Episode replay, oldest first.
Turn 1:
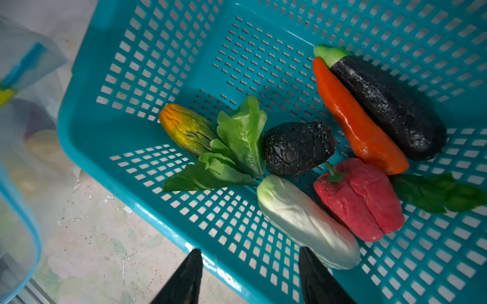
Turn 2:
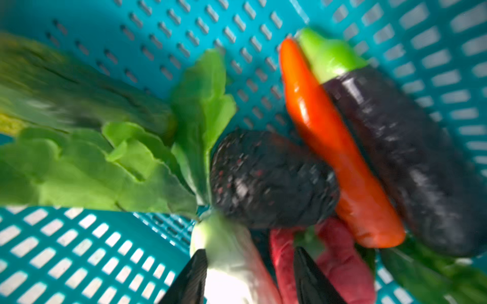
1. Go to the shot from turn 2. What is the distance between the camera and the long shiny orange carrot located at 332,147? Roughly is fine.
4 inches.
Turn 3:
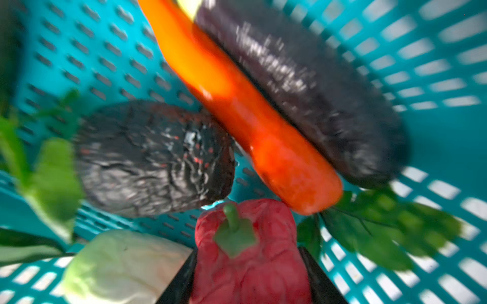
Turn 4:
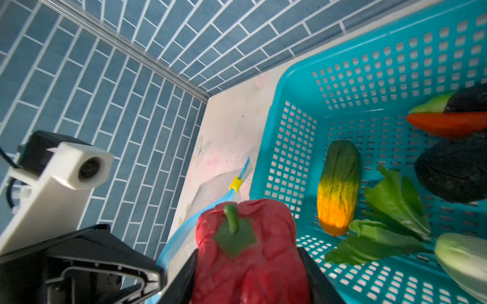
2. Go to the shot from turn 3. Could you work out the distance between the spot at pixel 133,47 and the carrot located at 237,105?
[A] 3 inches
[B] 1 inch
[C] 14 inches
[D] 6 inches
[A] 3 inches
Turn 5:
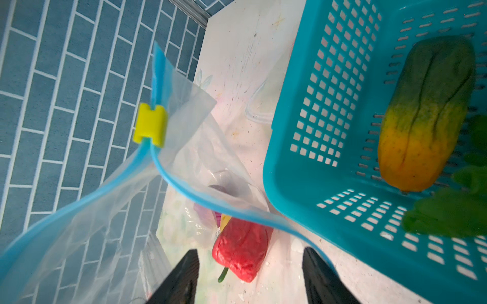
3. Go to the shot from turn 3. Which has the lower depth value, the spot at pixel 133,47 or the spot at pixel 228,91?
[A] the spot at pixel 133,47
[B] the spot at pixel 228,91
[B] the spot at pixel 228,91
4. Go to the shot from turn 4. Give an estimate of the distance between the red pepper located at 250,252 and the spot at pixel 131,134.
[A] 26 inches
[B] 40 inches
[A] 26 inches
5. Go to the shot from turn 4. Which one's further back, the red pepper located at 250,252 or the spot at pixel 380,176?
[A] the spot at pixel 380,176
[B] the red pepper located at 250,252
[A] the spot at pixel 380,176
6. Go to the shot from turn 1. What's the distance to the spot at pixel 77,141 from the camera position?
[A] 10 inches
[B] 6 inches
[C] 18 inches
[B] 6 inches
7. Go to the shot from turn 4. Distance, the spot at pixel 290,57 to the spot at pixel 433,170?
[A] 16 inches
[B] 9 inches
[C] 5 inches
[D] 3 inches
[A] 16 inches
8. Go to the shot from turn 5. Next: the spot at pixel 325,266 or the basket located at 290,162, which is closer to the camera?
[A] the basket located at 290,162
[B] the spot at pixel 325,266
[B] the spot at pixel 325,266
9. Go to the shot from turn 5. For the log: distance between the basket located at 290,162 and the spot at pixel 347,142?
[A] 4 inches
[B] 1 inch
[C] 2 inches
[A] 4 inches
